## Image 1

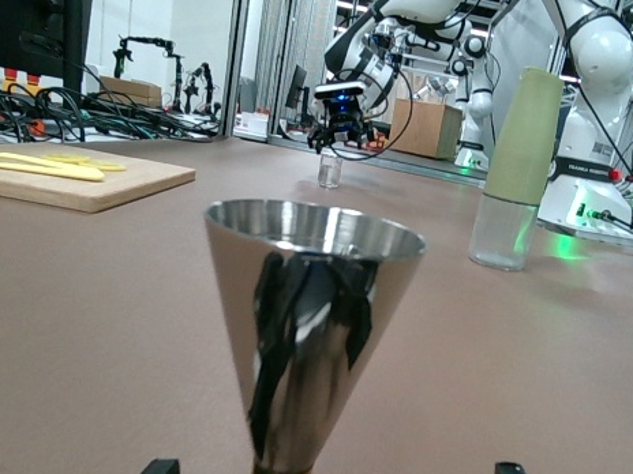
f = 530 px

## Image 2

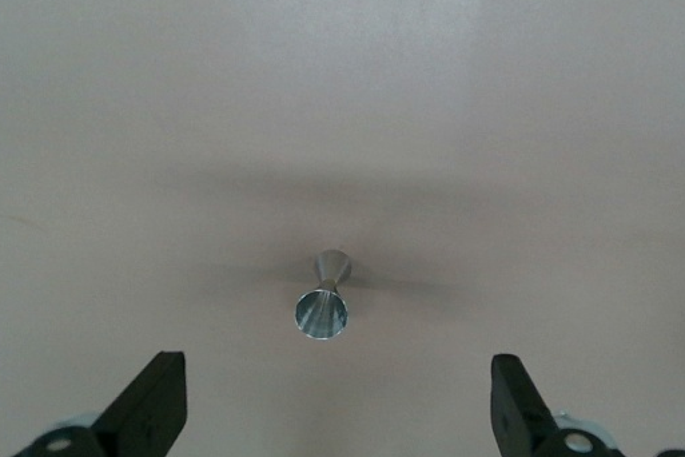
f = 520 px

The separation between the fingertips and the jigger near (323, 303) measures 30 centimeters.
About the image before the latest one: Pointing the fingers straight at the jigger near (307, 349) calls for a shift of 0 centimeters left and 5 centimeters up.
